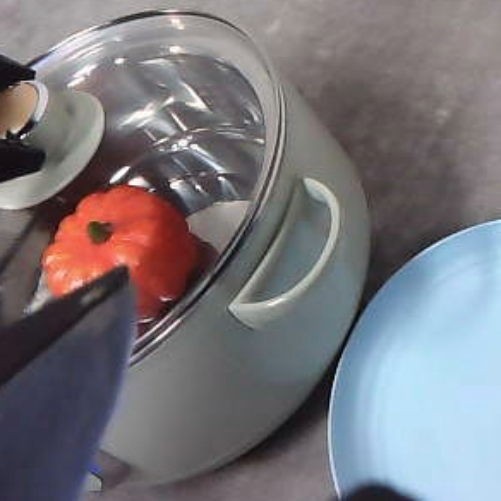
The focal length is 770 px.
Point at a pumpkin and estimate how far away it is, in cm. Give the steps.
Pixel: (119, 225)
Edges: (57, 230), (192, 268)
Size in pixels = sqrt((192 - 57)**2 + (268 - 230)**2) = 140 px
Real size ~ 7.7 cm
Distance from the camera = focal length * real size / size in pixels = 770 * 7.7 / 140 = 42.4 cm
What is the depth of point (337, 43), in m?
0.598
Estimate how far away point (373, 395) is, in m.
0.412
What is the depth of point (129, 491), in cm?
44.3
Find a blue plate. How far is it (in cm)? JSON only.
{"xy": [470, 405], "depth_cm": 39.6}
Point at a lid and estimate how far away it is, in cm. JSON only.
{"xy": [184, 95], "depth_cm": 47.8}
